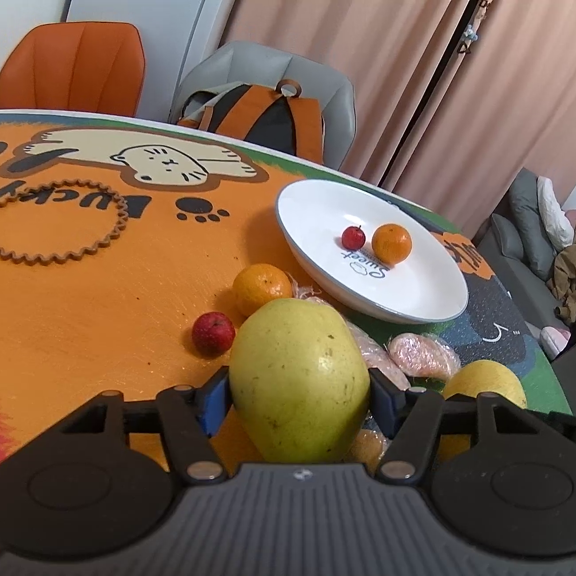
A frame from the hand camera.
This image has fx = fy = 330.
After a vertical flip (top swapped with bottom), which half of the image would the part of the white plate seen at [424, 289] be in, right or left? Format: JSON
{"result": "right"}
If the camera's far clipping plane were pulled steadily inward, which of the greenish-yellow pear-shaped fruit seen at [298, 376] or the red fruit seen at [212, 331] would get clipped first? Format: JSON
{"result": "the red fruit"}
In top-left-origin pixel coordinates, would checking whether the y of the tangerine seen at [259, 285] is below the y of the greenish-yellow pear-shaped fruit seen at [298, 376] numerically return true? Format: JSON
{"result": "yes"}
